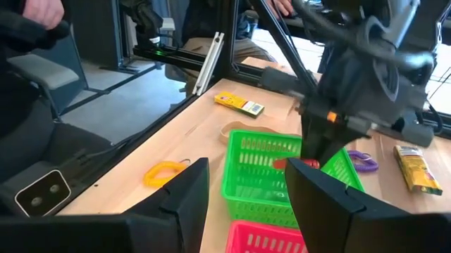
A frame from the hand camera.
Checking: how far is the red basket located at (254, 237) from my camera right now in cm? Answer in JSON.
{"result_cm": 20.4}

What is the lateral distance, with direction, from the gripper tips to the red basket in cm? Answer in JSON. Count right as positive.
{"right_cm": 1.1}

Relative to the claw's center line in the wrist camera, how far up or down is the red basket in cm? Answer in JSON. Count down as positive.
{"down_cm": 11.0}

